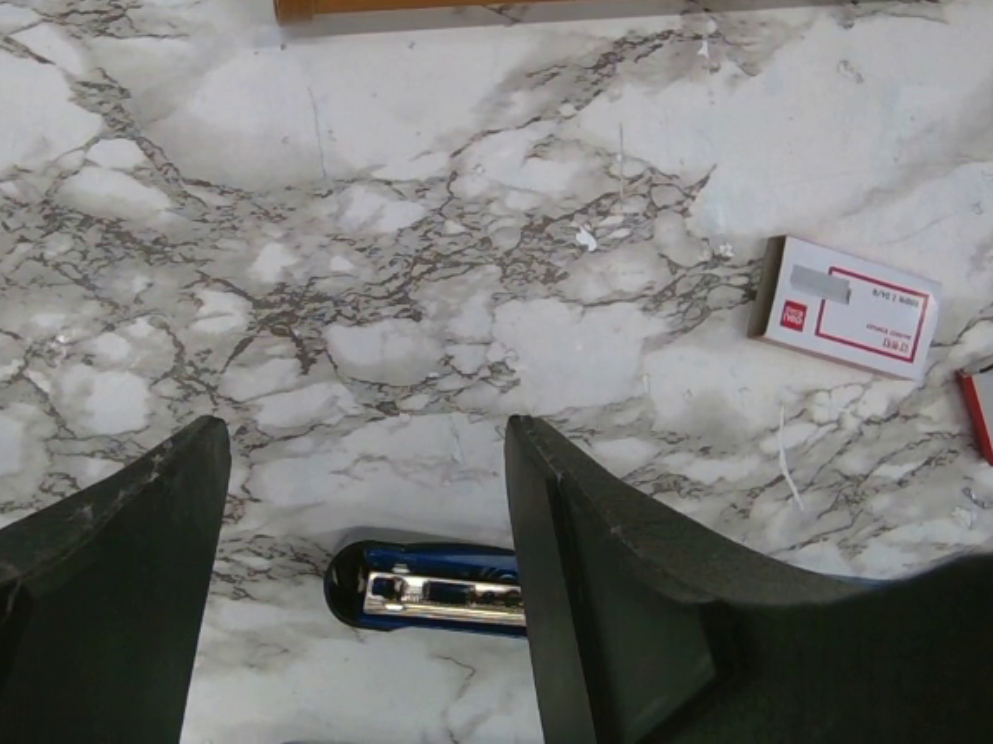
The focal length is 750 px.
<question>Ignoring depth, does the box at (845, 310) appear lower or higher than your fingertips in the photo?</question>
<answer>higher</answer>
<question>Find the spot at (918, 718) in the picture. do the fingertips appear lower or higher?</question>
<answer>higher</answer>
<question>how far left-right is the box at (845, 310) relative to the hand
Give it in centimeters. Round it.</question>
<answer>17 cm right</answer>
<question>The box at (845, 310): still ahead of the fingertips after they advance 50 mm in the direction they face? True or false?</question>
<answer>true</answer>
